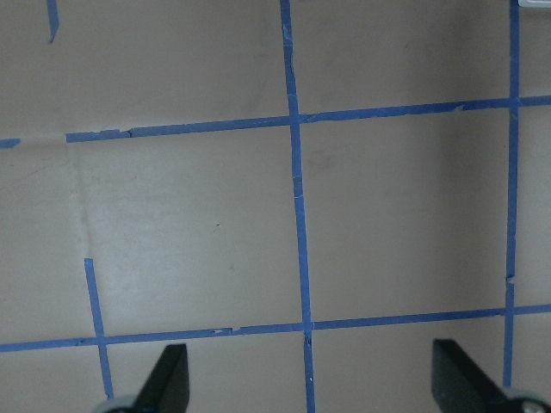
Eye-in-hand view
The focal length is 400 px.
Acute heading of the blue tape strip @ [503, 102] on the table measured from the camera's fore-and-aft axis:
84 deg
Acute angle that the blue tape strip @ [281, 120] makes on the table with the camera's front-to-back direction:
84 deg
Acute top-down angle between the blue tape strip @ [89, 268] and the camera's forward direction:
6 deg
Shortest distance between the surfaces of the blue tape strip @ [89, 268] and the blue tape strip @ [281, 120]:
13.4 cm
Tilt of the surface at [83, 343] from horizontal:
0 deg
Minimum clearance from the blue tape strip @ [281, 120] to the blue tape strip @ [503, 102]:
1.3 cm
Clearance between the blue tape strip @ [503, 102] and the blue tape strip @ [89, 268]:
28.8 cm
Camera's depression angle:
80 deg
